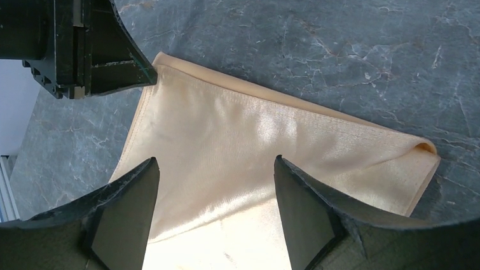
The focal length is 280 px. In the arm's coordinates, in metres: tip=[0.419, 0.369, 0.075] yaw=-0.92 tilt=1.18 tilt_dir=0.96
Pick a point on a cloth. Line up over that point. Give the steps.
Cloth: pixel (217, 124)
Spot straight below the gripper: (268, 167)
Offset right in the picture ≈ -0.046 m
Offset up in the picture ≈ 0.039 m
Picture right, in the arm's axes = (cos(yaw), sin(yaw)) = (cos(-0.92), sin(-0.92)) = (0.606, -0.796)
Picture up, in the arm's axes = (-sin(yaw), cos(yaw)) = (0.796, 0.606)
Move = offset right × picture right + offset up × picture up = -0.046 × (0.606, -0.796) + 0.039 × (0.796, 0.606) = (0.003, 0.060) m
New position = tip + move = (0.419, 0.369) + (0.003, 0.060) = (0.422, 0.429) m
Distance to move = √(0.003² + 0.060²) = 0.060 m
Lined up to begin with (within 0.02 m)? 0.060 ≥ 0.02, so no
